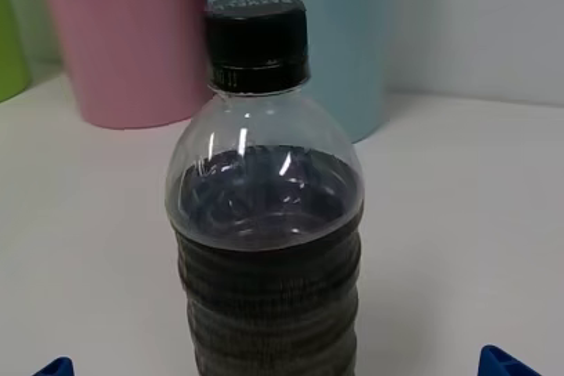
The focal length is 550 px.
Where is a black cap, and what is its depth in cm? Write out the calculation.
Location: (264, 42)
Edges: (208, 46), (306, 41)
Apparent size = √((306 - 208)² + (46 - 41)²) = 98 px
True size ≈ 2.8 cm
Depth = focal length × true size / apparent size = 550 × 2.8 / 98 = 15.7 cm
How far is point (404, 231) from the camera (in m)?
0.362
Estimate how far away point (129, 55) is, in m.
0.477
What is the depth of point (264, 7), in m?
0.153
